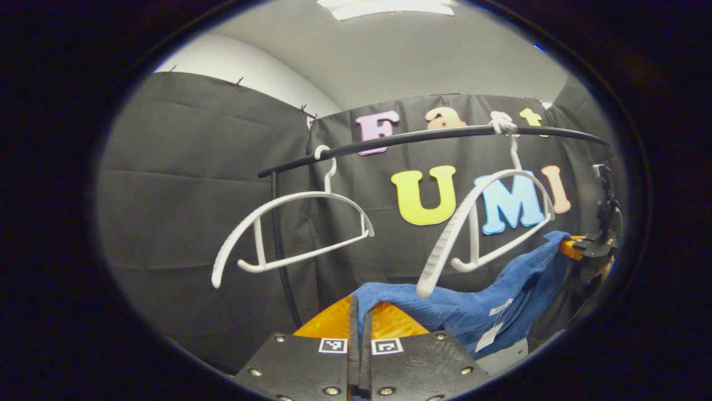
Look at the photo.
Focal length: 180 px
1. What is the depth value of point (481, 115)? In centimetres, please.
I'd say 82.4 cm.
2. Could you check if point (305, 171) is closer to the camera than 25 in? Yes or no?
no
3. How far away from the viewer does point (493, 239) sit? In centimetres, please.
Its depth is about 64.8 cm.
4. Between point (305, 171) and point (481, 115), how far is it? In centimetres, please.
~129.5 cm
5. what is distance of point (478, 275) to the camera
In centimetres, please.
About 62.8 cm.
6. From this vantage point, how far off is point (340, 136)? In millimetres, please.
Somewhere near 1185 mm.
